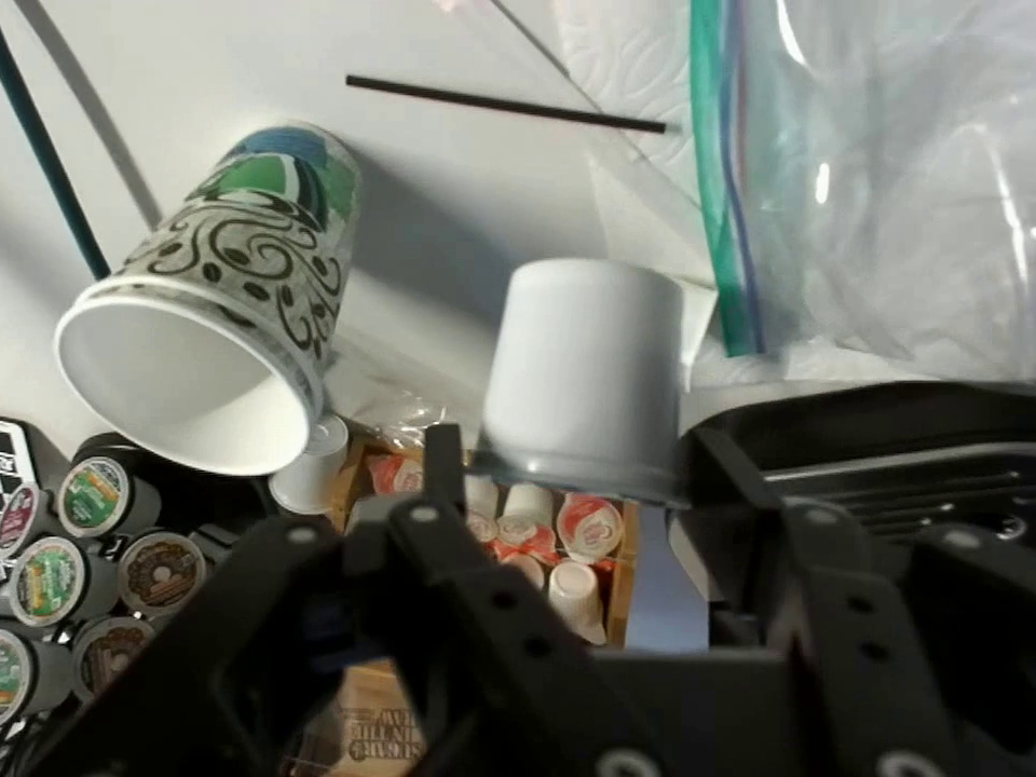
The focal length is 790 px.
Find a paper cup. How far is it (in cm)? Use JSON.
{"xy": [249, 249], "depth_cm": 26.0}
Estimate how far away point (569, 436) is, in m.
0.15
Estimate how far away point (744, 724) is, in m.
0.09
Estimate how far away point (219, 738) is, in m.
0.08
